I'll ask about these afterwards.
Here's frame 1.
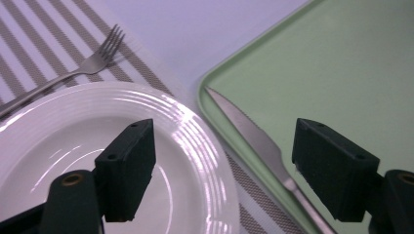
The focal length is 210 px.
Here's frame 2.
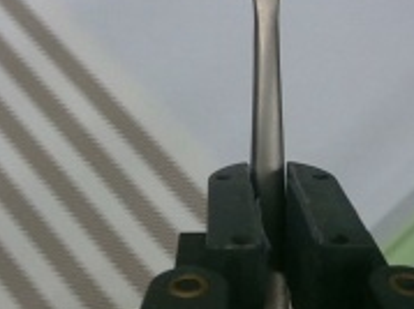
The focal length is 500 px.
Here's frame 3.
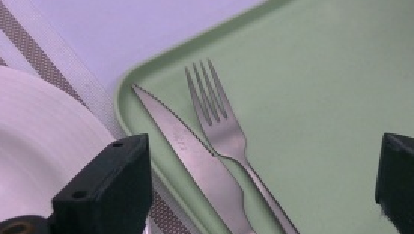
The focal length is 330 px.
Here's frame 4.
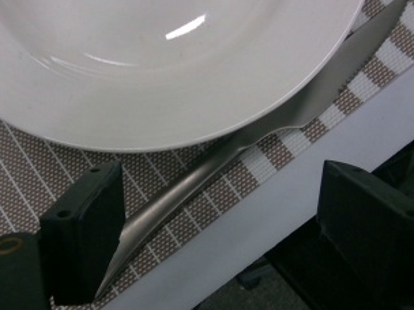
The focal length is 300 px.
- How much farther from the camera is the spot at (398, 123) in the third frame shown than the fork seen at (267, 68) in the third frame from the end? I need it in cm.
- 13.0 cm
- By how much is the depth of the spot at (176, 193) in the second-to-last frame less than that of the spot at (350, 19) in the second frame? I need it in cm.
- 11.3 cm
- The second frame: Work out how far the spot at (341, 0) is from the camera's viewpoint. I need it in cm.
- 30.2 cm
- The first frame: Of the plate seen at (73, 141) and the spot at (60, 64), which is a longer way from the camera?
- the spot at (60, 64)
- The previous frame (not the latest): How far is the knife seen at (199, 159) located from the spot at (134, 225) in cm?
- 11.4 cm
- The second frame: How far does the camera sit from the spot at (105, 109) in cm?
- 27.8 cm
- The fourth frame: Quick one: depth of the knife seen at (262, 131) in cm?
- 15.4 cm
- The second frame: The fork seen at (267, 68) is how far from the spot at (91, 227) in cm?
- 17.9 cm
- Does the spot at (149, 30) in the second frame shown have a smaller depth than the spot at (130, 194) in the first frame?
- no
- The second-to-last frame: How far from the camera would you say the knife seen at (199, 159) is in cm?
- 20.0 cm
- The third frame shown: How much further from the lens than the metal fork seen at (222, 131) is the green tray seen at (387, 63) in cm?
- 4.6 cm
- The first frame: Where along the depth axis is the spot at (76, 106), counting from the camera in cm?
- 18.6 cm
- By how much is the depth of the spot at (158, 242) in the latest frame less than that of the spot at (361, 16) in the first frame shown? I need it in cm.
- 11.9 cm
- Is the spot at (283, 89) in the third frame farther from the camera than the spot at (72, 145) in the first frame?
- yes
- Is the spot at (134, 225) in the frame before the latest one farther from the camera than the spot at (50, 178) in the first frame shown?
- no
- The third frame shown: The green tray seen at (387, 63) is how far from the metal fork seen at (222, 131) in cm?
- 15.6 cm
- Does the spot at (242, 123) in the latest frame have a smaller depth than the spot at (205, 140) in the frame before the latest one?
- yes
